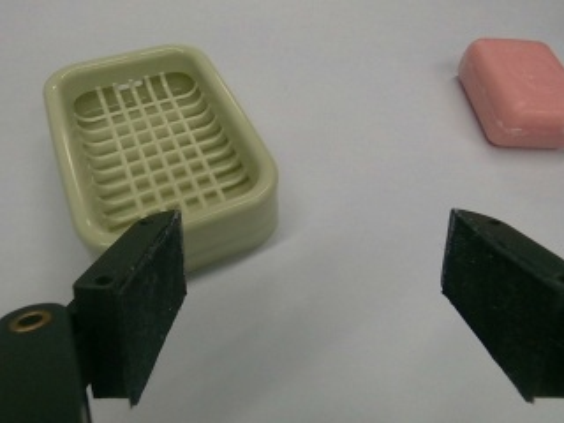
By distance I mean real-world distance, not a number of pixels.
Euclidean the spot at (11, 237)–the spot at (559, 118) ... 28.6 cm
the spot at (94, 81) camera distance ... 20.0 cm
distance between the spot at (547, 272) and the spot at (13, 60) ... 30.4 cm
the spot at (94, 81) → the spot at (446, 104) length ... 21.2 cm
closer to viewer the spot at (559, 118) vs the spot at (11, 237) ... The spot at (11, 237)
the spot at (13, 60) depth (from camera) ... 24.5 cm
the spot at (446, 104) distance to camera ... 24.9 cm
